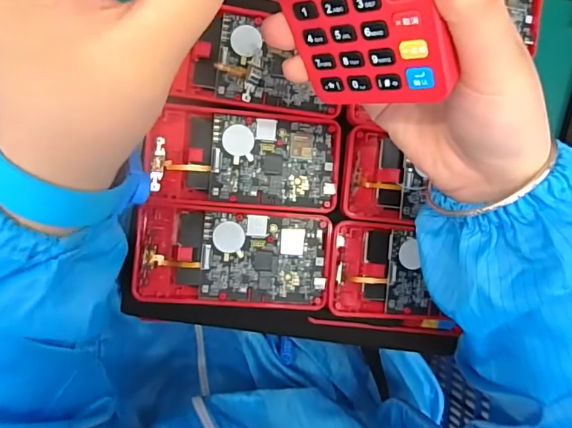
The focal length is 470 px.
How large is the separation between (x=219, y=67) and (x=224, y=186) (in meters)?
0.076

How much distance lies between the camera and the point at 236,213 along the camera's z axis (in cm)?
30.1

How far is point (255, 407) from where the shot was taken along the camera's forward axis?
1.057 ft

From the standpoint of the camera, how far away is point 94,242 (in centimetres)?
21.1

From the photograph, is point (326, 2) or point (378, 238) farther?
point (378, 238)

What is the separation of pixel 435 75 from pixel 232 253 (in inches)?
6.86

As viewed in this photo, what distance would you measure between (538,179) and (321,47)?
0.113m

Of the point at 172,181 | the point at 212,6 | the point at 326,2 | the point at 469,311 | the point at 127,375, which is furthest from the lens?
the point at 127,375

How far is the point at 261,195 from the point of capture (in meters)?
0.303

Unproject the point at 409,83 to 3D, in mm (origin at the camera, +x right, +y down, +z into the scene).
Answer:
(47, -50, 179)

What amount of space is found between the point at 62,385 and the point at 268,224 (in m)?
0.148

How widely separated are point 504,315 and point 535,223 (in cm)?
4.5

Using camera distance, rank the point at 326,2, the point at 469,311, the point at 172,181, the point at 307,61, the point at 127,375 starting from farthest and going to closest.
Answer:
the point at 127,375 > the point at 172,181 > the point at 469,311 > the point at 307,61 > the point at 326,2

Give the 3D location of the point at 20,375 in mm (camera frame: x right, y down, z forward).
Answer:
(-131, 80, 237)

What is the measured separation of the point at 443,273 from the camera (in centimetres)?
24.7

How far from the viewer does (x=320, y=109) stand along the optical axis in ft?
1.014

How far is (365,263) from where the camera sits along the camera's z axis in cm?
31.1

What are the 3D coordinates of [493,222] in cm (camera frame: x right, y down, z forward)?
(9.8, 0.4, 22.0)

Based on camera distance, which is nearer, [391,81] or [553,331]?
[391,81]

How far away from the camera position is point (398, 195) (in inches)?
12.38

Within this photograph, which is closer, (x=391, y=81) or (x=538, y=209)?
(x=391, y=81)

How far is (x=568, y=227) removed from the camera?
7.81 inches
